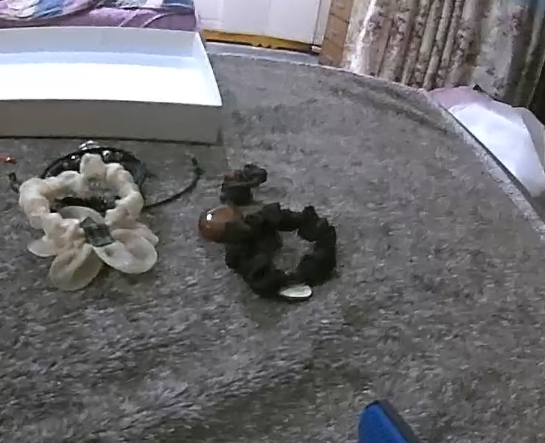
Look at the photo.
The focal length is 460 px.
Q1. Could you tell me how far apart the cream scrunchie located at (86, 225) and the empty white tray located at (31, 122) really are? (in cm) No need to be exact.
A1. Approximately 15 centimetres

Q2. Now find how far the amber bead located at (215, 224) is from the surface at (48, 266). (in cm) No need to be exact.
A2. Approximately 10 centimetres

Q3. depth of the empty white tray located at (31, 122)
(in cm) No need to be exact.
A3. Approximately 32 centimetres

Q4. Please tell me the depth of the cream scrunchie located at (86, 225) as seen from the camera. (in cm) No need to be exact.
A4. Approximately 23 centimetres

